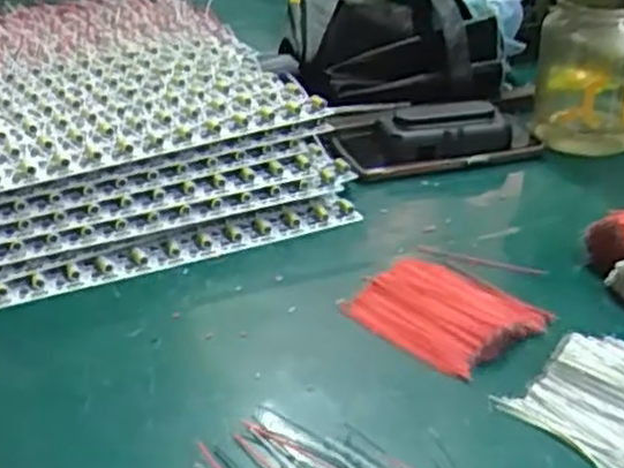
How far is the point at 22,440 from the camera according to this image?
0.39 m

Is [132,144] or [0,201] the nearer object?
[0,201]

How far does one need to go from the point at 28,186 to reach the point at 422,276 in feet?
0.83

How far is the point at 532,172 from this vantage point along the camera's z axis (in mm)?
657

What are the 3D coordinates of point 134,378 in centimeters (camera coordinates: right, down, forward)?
(-9.4, 7.6, 42.6)

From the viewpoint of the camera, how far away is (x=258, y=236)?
0.56m

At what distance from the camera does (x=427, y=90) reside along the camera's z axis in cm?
71.7

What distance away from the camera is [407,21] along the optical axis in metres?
0.74

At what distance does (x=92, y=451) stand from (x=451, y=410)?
0.576ft

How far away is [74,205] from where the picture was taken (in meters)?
0.52

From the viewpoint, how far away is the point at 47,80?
67.2 centimetres

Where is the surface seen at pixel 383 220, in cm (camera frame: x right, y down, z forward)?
(5.1, -0.9, 58.7)

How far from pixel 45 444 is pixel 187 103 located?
309 millimetres

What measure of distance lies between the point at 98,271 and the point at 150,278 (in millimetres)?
33

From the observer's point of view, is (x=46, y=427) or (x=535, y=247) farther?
(x=535, y=247)

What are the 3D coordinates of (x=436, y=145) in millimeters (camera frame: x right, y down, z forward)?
(97, -69, 647)

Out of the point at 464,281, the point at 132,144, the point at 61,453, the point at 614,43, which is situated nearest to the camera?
the point at 61,453

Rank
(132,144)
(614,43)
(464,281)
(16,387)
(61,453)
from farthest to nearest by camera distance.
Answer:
(614,43)
(132,144)
(464,281)
(16,387)
(61,453)

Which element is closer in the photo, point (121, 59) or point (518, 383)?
point (518, 383)

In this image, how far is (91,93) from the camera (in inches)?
25.17

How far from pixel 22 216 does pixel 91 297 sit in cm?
7.0

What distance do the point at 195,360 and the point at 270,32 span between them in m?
0.87

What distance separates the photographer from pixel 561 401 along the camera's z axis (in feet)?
1.35
